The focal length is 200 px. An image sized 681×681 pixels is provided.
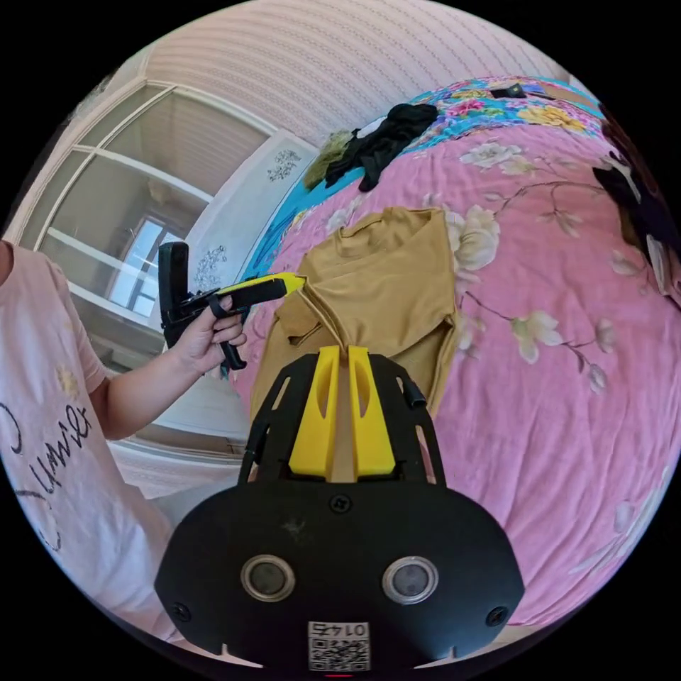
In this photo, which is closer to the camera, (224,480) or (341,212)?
(341,212)

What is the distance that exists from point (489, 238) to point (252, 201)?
1459mm

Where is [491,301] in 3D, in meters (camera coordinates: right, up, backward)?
(0.156, 0.047, -0.170)

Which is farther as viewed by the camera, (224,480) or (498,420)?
(224,480)

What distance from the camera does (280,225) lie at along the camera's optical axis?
1.035 metres

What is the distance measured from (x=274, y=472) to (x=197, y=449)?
1.970 meters

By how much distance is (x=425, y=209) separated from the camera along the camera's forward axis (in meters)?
0.272

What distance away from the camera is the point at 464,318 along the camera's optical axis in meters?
0.188

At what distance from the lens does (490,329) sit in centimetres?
16.3

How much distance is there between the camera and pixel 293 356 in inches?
15.49

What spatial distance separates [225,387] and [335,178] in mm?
1461

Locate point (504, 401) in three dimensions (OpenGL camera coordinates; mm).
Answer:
(142, -47, -135)

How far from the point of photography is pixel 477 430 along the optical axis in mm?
145

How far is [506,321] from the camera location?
153 mm

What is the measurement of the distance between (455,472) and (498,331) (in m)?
0.140

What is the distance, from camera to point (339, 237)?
0.434m

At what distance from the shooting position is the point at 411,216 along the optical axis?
28.6 cm

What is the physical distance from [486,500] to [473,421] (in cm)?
7.6

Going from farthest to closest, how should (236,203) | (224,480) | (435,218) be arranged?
(224,480) → (236,203) → (435,218)

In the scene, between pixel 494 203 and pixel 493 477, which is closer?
pixel 493 477

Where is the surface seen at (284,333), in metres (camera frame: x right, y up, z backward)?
(-0.131, 0.032, -0.440)

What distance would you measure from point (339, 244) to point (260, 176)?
1284mm

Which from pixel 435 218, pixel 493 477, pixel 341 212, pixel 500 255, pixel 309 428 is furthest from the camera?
pixel 341 212
